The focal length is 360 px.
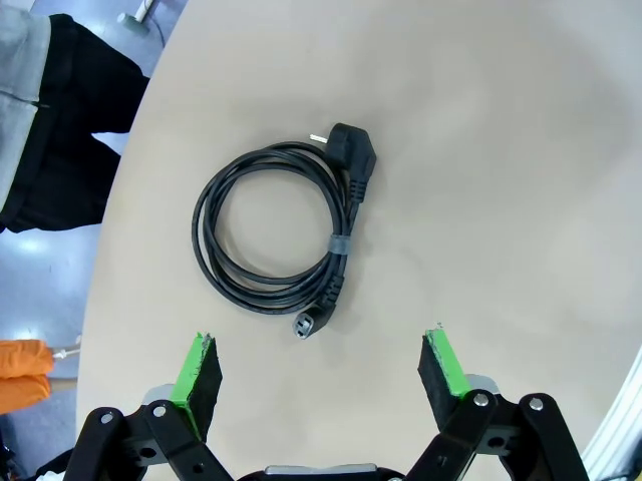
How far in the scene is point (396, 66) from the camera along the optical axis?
29.6 centimetres

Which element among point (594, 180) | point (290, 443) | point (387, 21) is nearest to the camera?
point (594, 180)

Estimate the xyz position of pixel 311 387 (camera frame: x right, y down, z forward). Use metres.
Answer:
(-0.009, 0.132, 0.325)

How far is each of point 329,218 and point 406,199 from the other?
6.9 cm

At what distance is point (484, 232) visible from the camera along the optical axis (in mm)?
284

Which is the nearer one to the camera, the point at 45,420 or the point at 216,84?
the point at 216,84

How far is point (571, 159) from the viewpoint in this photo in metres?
0.261

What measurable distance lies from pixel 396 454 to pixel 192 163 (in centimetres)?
35.4

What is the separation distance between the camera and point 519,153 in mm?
273

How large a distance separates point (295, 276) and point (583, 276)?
0.260 metres

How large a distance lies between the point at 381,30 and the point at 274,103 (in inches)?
4.94

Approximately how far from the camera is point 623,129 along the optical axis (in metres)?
0.244

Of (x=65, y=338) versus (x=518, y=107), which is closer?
(x=518, y=107)

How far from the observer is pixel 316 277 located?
1.009 ft

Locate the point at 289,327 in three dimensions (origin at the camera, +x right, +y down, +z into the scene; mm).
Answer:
(-29, 74, 328)

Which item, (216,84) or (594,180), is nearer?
(594,180)

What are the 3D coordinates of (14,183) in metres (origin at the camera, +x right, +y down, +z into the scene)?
(-0.493, -0.102, 0.428)

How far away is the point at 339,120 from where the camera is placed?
311mm

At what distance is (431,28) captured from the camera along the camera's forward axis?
0.939 ft

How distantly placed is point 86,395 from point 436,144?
0.538 m

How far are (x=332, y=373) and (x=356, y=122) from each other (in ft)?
0.745

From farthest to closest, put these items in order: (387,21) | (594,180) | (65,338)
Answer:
(65,338) → (387,21) → (594,180)

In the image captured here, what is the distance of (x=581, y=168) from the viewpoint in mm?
259
